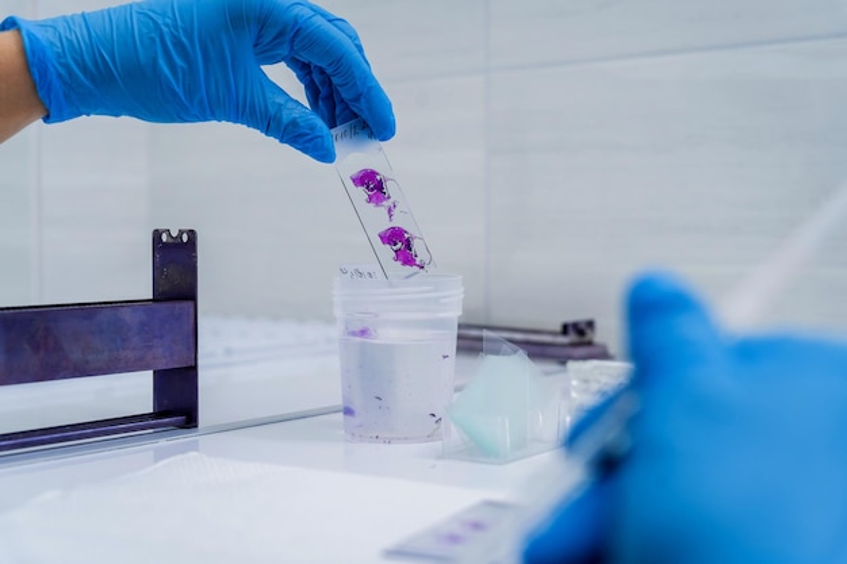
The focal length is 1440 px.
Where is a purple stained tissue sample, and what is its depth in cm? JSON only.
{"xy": [375, 190], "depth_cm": 56.8}
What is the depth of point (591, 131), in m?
0.793
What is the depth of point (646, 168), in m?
0.771
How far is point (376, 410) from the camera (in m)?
0.546
